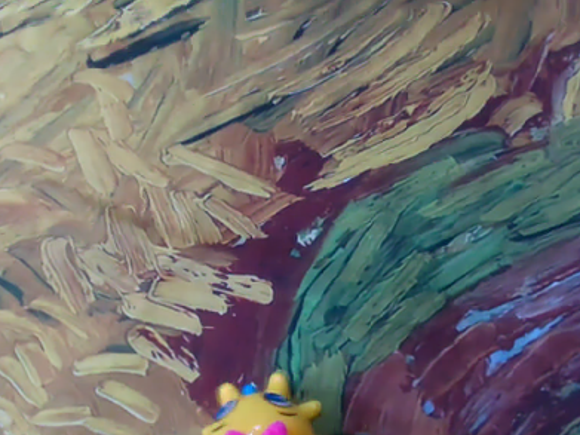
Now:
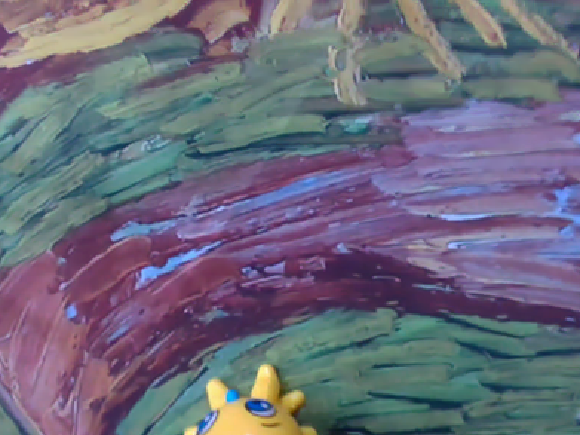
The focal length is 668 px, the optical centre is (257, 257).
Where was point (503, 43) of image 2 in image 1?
out of view
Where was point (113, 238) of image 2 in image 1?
[459, 328]
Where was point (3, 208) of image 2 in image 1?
[348, 317]
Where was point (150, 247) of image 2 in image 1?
[495, 331]
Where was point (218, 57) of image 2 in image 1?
[521, 147]
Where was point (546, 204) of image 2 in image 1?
out of view
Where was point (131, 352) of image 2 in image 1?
out of view
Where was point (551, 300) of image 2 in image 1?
out of view
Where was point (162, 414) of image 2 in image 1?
out of view
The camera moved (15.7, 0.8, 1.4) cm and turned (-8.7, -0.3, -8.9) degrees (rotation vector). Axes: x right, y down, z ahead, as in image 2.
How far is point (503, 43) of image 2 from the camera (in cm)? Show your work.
Same point in image 1: out of view, so can't triangulate
Depth ≈ 29.5 cm
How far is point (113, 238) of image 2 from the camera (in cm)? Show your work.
Same point in image 1: (459, 328)
Lens distortion: small
Without the rotation = (459, 328) rotated by (8.7, 0.3, 8.9) degrees = (456, 257)
Shift in x = 456 - 113 = 343 px
Pixels from centre = 456 - 257 = 199 px
Depth = (focal length * move right - pixels from centre * move ahead) / shift = (668 * 15.7 - 199 * 1.4) / 343 = (10487.6 - 278.6) / 343 = 10209 / 343 = 29.8 cm
